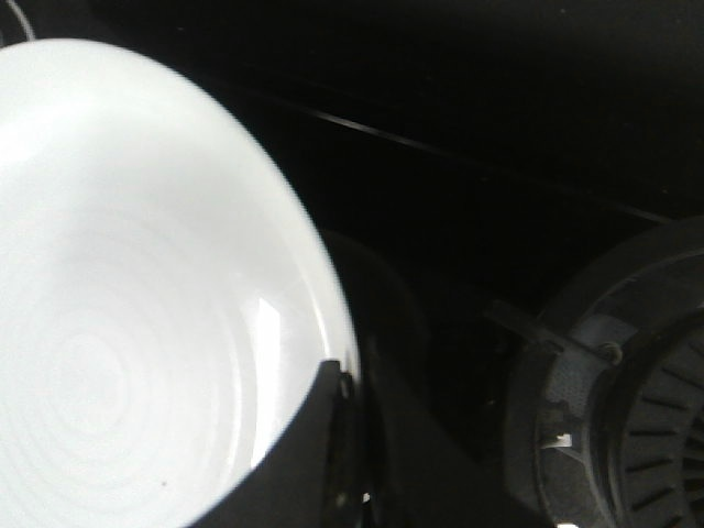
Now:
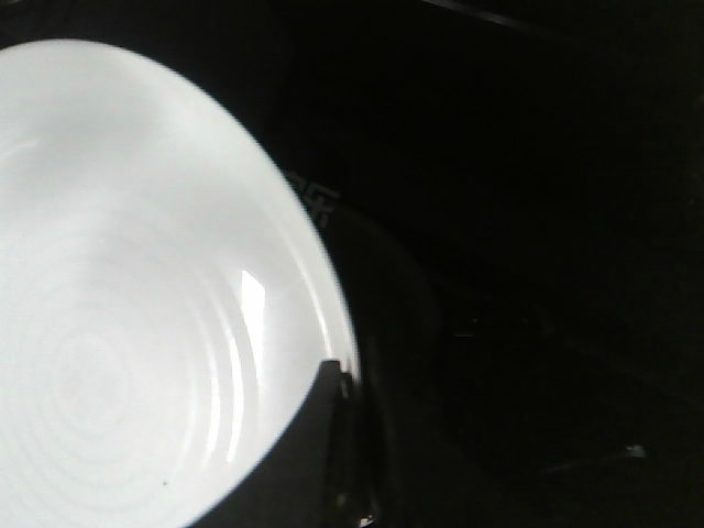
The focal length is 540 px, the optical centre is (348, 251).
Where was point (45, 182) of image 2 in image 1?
out of view
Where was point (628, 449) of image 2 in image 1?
out of view
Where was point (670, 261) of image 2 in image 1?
out of view
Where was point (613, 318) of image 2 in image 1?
out of view
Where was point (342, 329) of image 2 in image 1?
moved
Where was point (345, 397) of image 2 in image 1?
on the gripper
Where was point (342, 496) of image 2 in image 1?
on the gripper
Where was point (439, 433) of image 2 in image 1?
on the gripper
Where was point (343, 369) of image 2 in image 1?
on the gripper
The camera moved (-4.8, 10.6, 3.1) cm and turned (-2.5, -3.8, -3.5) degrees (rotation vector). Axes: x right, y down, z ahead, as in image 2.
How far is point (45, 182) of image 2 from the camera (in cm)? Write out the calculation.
Same point in image 1: out of view, so can't triangulate
Depth by eye ≈ 16.1 cm
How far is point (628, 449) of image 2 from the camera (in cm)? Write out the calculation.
Same point in image 1: out of view, so can't triangulate
Depth by eye ≈ 17.2 cm
